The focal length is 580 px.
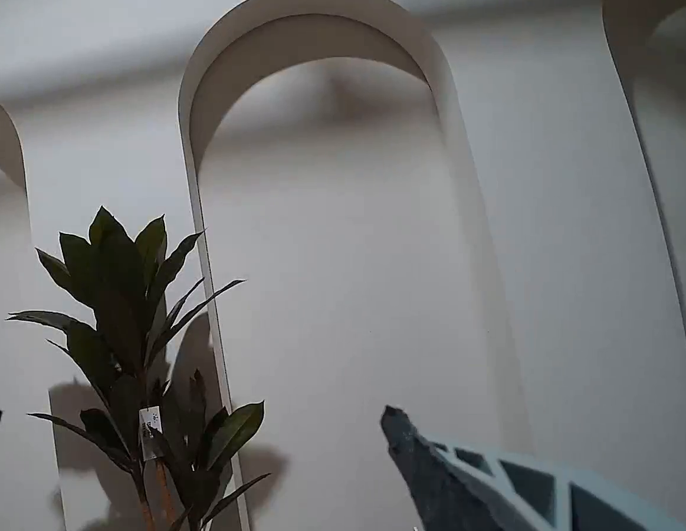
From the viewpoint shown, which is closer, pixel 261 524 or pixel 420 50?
pixel 261 524

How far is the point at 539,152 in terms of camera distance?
1.699 metres

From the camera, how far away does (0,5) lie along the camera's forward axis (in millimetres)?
1617

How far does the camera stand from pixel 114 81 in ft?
5.300

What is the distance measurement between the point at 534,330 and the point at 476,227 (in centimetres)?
33.3

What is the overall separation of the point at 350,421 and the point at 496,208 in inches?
28.94

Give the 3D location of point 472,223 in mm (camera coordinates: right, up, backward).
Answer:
(385, 123, -1775)

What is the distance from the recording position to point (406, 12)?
5.674ft

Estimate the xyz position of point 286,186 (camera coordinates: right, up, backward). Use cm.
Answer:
(-16.4, 25.1, -181.9)

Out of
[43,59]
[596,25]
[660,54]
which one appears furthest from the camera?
[660,54]

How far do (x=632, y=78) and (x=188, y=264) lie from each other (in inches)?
61.58

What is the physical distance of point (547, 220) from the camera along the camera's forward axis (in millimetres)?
1673

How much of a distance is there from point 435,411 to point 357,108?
963 millimetres

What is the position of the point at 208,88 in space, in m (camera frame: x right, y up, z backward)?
(-0.420, 0.587, -1.840)

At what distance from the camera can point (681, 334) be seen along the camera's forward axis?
5.461ft

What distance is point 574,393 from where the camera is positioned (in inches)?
63.65

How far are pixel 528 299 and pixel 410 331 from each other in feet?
1.137

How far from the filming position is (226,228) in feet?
5.856

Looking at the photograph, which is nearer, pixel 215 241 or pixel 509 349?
pixel 509 349

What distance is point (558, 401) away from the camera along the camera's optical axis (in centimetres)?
161.0

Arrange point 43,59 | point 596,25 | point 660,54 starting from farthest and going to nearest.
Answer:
point 660,54, point 596,25, point 43,59

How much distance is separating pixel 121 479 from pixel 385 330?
885 mm

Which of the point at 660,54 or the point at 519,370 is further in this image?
the point at 660,54
